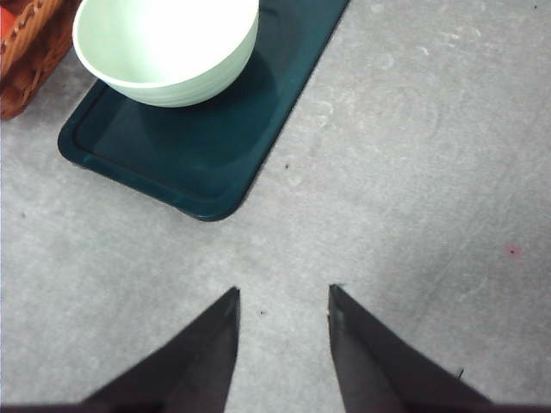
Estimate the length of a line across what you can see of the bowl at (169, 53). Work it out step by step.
Real size: about 11.7 cm
Edge pixels: (77, 53), (250, 53)
Size in the image = 250 - 77 = 173 px
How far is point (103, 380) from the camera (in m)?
0.25
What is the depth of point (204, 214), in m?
0.27
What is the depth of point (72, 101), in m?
0.33
